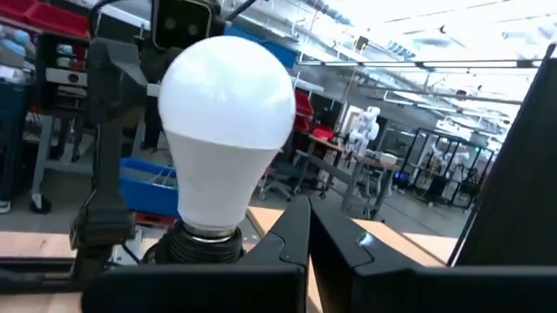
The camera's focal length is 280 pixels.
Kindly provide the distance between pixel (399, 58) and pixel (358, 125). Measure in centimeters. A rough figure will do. 210 centimeters.
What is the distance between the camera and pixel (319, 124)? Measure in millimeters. 4457 millimeters.
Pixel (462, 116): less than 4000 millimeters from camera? No.
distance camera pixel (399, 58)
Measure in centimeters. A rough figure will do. 462 centimeters.
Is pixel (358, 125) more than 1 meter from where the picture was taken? Yes.
